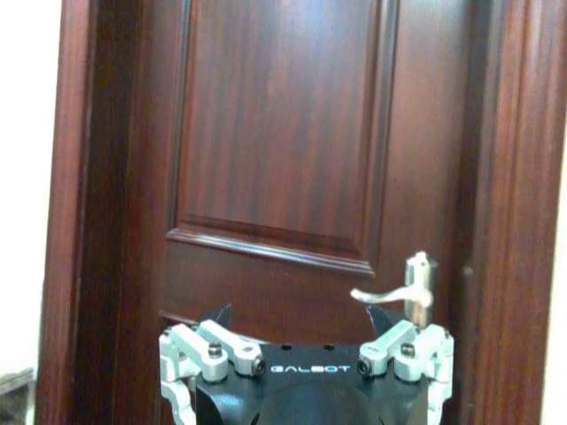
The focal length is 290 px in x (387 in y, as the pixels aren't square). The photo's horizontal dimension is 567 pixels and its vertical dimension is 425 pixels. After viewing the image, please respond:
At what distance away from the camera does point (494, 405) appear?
346mm

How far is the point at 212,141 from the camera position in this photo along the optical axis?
2.008 feet

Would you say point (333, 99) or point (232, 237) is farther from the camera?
point (232, 237)

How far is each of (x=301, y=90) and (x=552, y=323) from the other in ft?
1.490

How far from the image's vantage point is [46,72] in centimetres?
63.5

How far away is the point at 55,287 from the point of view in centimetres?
57.7

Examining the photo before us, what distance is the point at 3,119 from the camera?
2.198 ft

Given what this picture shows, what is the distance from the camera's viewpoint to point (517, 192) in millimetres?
347

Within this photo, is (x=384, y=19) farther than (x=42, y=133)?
No

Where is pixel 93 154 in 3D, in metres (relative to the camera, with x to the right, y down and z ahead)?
(-0.401, -0.092, 0.592)

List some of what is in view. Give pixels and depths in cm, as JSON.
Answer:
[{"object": "handle", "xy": [402, 290], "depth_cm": 45.4}]

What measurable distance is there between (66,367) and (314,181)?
0.572 meters

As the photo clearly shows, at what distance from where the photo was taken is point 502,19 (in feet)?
1.213

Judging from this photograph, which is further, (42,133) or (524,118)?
(42,133)

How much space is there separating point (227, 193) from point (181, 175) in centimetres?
11.9

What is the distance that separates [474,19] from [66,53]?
2.453ft

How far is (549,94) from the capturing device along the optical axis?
0.339 metres

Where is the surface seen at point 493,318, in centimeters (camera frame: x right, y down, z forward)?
(25.4, 9.6, 35.2)
